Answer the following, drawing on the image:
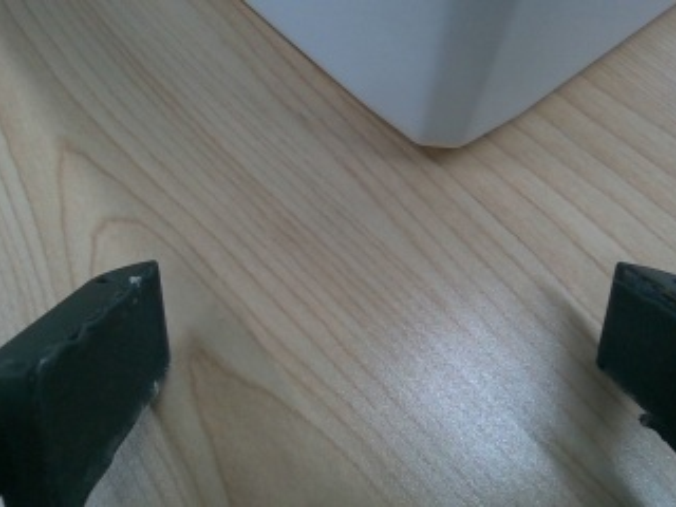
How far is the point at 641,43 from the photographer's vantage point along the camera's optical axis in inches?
5.50

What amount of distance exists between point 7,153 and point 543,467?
0.497 ft

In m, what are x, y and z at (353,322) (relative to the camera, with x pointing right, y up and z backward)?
(0.004, -0.015, -0.102)

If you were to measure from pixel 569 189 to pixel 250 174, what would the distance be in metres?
0.082

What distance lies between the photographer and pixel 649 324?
7.2cm

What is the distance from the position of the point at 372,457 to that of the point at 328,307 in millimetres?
32

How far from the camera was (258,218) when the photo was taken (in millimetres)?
114

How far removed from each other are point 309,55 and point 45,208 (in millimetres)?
82

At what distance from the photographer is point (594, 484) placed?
8.7cm

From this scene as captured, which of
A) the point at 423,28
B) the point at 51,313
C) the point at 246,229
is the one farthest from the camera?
the point at 246,229

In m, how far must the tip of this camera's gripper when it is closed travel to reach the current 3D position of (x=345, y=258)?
0.010

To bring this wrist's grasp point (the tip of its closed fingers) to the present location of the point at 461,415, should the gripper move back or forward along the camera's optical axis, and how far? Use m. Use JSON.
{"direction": "back", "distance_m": 0.020}

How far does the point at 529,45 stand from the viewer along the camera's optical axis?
94 mm

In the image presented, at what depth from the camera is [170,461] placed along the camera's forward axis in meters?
0.090

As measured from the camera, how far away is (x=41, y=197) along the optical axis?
0.118 m

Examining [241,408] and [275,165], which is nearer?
[241,408]

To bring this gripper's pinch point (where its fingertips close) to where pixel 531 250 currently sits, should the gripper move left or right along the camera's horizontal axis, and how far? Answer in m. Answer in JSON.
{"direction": "right", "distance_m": 0.036}

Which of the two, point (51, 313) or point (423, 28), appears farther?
point (423, 28)

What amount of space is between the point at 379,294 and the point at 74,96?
4.19 inches

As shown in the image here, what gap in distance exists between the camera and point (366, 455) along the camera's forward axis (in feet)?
0.294

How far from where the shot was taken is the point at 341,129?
0.126 metres

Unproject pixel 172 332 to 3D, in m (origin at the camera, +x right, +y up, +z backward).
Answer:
(-0.037, -0.017, -0.102)

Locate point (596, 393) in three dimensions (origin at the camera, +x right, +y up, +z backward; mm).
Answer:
(53, -29, -94)

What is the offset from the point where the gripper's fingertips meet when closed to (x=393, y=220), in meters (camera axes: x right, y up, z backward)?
(0.004, 0.014, -0.001)

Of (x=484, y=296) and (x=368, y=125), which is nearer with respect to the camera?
(x=484, y=296)

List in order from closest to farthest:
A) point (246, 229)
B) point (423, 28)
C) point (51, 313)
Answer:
point (51, 313) → point (423, 28) → point (246, 229)
